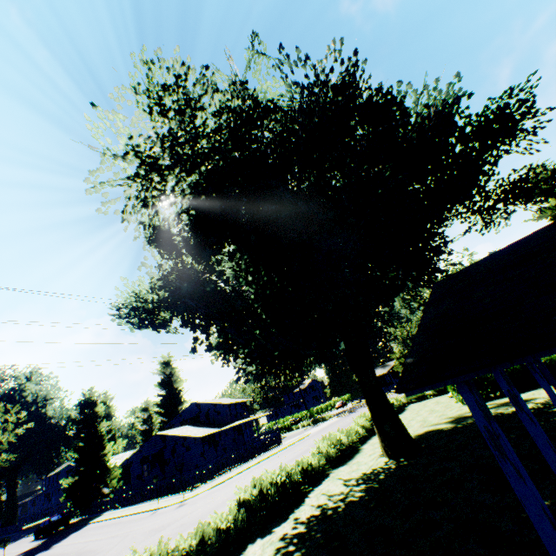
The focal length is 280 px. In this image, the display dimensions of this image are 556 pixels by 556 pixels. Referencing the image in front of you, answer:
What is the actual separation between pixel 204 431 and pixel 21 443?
42.5m

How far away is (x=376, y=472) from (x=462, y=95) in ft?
64.4

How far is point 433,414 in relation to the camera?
71.7 feet

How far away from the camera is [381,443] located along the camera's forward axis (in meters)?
15.3

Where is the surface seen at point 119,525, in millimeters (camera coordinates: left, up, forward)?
(13010, -20282, 22812)

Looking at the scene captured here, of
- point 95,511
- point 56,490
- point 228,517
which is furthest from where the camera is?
point 56,490

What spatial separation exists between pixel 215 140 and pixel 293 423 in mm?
70116

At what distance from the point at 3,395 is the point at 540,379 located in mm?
81483

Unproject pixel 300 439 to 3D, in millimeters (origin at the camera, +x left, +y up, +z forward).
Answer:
(-2899, -21086, 36375)

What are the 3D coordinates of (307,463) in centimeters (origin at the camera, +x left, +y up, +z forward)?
(-167, -1063, 1593)

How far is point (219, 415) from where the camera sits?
4694cm

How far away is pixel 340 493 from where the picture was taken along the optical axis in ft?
39.8

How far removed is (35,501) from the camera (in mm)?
73562

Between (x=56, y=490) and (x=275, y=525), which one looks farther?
(x=56, y=490)

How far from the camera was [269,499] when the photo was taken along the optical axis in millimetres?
12352

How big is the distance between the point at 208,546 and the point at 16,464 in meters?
69.2

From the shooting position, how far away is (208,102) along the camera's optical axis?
49.0ft

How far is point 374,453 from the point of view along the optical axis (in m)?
16.6

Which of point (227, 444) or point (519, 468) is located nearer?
point (519, 468)

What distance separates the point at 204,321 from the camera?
11961mm

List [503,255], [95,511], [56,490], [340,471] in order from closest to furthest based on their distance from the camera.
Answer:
[503,255]
[340,471]
[95,511]
[56,490]

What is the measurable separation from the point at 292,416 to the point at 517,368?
6370cm

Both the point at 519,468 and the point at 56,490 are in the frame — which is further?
the point at 56,490
